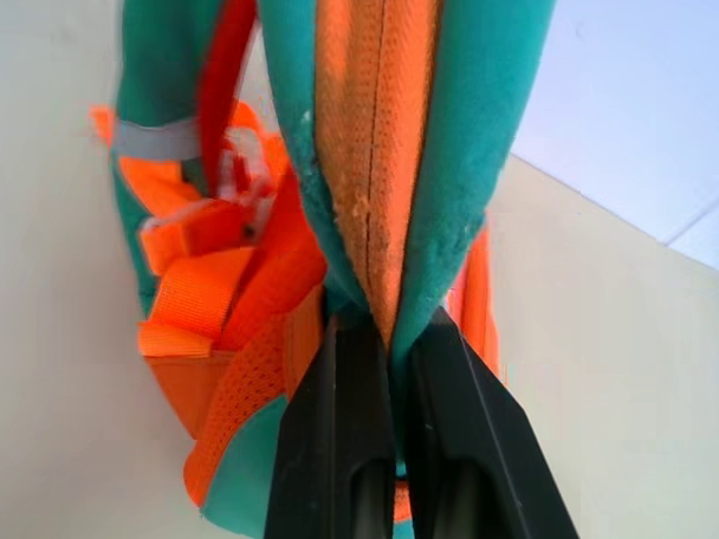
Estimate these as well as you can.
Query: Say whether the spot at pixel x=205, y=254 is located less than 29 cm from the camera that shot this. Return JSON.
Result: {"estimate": true}
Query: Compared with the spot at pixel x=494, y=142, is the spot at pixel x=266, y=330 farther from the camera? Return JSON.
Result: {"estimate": true}
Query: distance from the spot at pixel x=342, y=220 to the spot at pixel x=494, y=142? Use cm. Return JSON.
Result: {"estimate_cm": 2}
